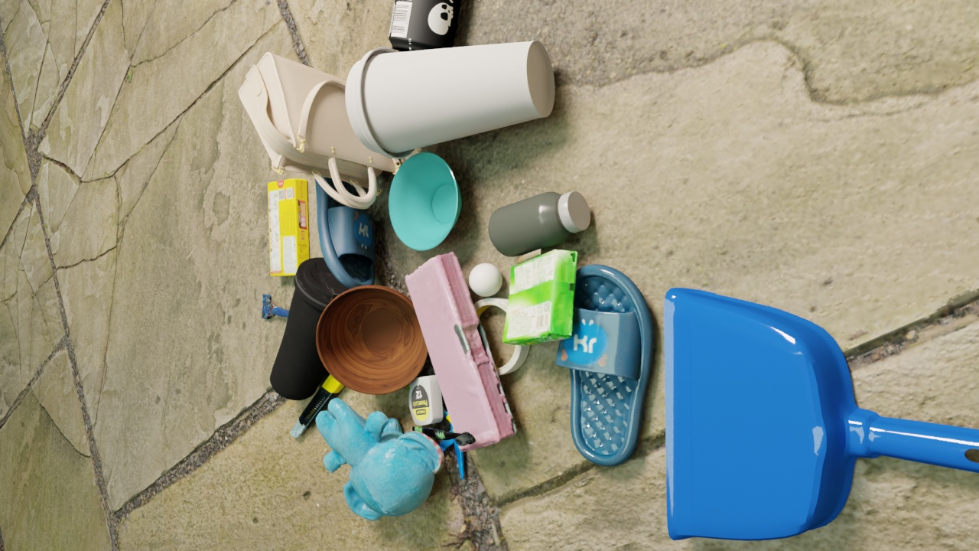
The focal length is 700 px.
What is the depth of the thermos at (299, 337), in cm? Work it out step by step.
Edge pixels: (323, 258), (288, 399)
Physical span across the view ≈ 21.1 cm
Apparent span = sqrt((323 - 288)^2 + (399 - 258)^2) = 145 px
Distance = focal length * physical span / apparent span = 700 * 21.1 / 145 = 101.9 cm
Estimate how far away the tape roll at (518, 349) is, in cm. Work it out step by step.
Edge pixels: (491, 297), (517, 370)
Physical span across the view ≈ 9.3 cm
Apparent span = sqrt((517 - 491)^2 + (370 - 297)^2) = 77 px
Distance = focal length * physical span / apparent span = 700 * 9.3 / 77 = 84.5 cm
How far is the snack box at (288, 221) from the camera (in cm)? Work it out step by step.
Edge pixels: (287, 178), (290, 276)
Physical span across the view ≈ 15.4 cm
Apparent span = sqrt((290 - 287)^2 + (276 - 178)^2) = 98 px
Distance = focal length * physical span / apparent span = 700 * 15.4 / 98 = 110.0 cm
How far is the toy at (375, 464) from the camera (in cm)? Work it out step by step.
Edge pixels: (315, 421), (434, 481)
Physical span across the view ≈ 17.6 cm
Apparent span = sqrt((434 - 315)^2 + (481 - 421)^2) = 133 px
Distance = focal length * physical span / apparent span = 700 * 17.6 / 133 = 92.6 cm
